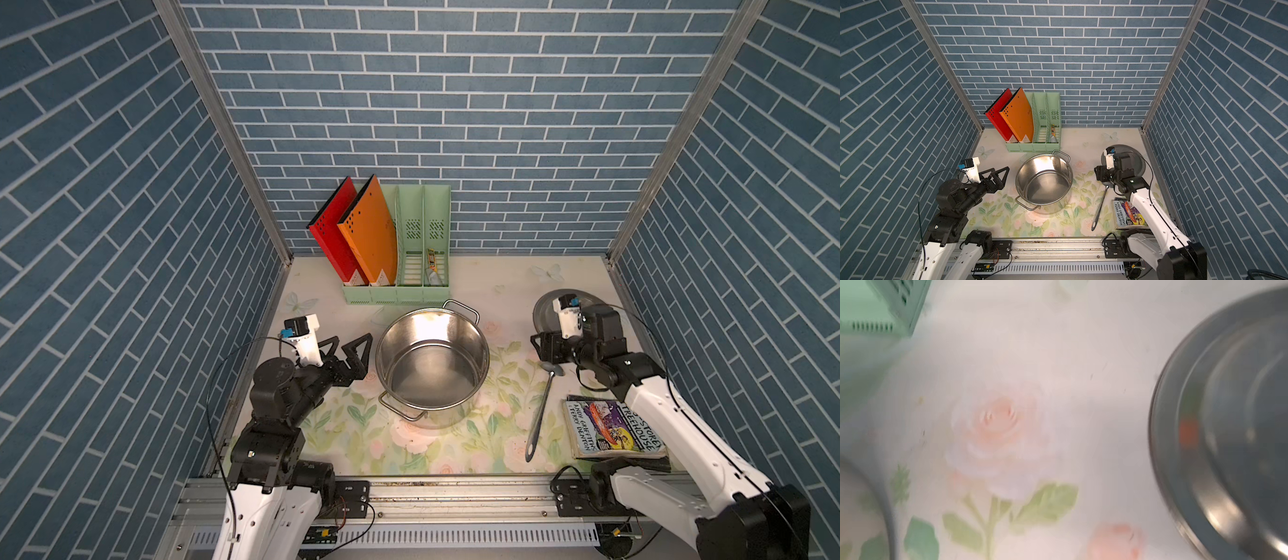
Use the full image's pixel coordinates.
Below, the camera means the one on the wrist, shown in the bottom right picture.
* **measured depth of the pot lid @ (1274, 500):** 25 centimeters
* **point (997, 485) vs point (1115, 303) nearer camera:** Point (997, 485)
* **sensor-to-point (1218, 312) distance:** 34 centimeters
